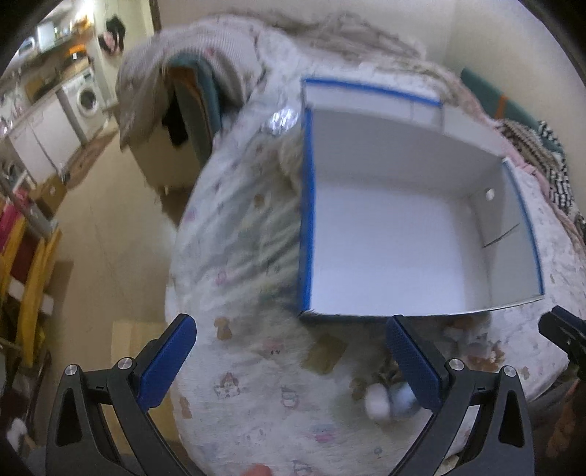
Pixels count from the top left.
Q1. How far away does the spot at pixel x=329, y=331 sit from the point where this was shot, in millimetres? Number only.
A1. 254

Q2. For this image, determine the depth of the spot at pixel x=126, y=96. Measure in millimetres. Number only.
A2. 428

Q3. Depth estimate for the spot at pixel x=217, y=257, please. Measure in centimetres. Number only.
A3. 30.0

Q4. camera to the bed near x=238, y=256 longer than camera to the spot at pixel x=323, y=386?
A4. yep

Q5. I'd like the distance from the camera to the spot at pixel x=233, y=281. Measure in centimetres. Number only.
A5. 28.4

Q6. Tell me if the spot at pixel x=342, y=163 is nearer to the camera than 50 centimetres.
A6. yep

